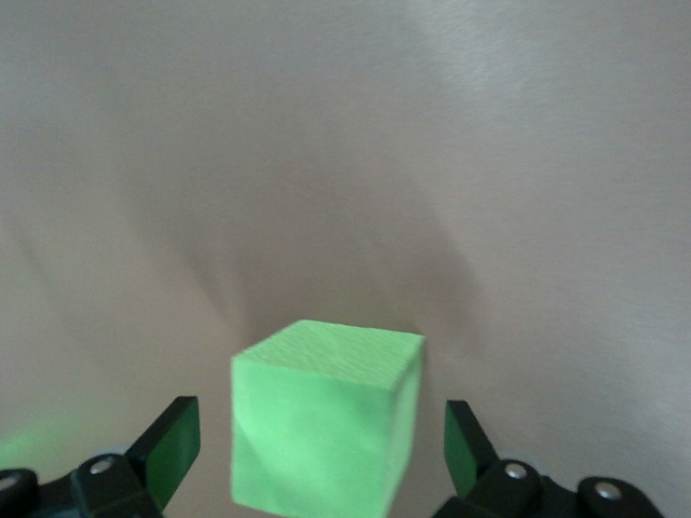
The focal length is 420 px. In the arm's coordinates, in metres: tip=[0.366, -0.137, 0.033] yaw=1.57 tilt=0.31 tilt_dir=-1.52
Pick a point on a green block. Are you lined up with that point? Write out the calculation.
Green block: at (324, 426)
Spot straight below the gripper: (322, 421)
Error right in the picture ≈ 0.007 m
Error up in the picture ≈ 0.006 m
Picture right, in the arm's axes = (cos(yaw), sin(yaw)) = (cos(1.57), sin(1.57)) = (0.001, 1.000)
Picture up, in the arm's axes = (-sin(yaw), cos(yaw)) = (-1.000, 0.001)
Move = error right × picture right + error up × picture up = 0.007 × (0.001, 1.000) + 0.006 × (-1.000, 0.001) = (-0.006, 0.007) m
Goal = tip + move = (0.366, -0.137) + (-0.006, 0.007) = (0.360, -0.130) m
Distance to move = √((-0.006)² + 0.007²) = 0.009 m
Lined up (within 0.02 m)? 0.009 < 0.02, so yes
